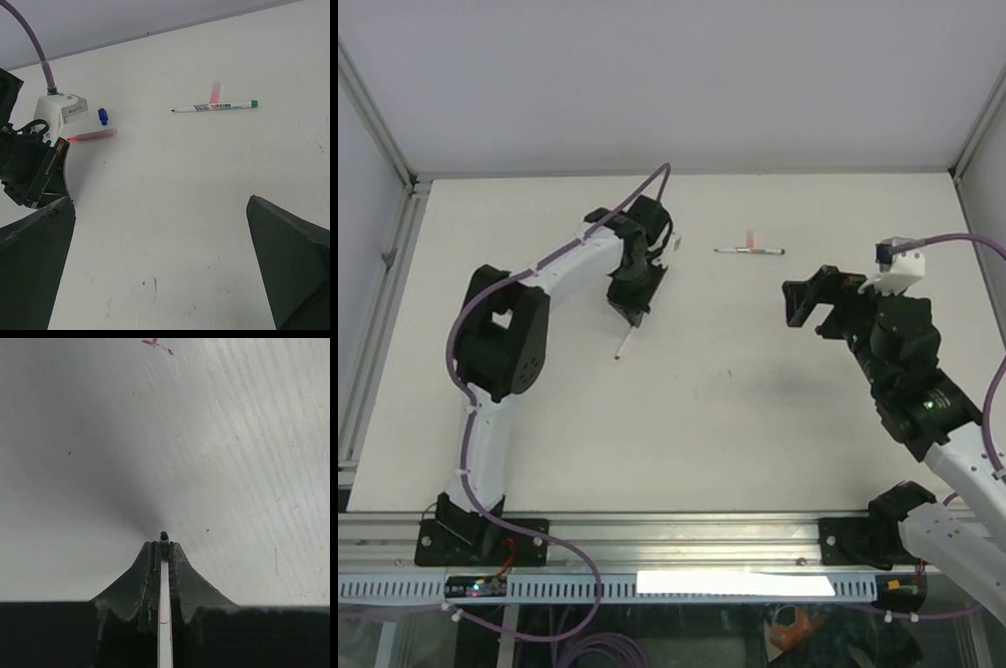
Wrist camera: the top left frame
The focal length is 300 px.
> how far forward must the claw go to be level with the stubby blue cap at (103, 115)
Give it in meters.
0.325 m
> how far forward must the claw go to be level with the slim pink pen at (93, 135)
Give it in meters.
0.295 m
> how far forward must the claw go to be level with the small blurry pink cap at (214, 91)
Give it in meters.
0.310 m
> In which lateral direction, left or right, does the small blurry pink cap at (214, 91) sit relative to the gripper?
right
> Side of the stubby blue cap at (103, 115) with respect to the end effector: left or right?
left
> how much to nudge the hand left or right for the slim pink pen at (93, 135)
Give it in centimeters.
12.3 cm left
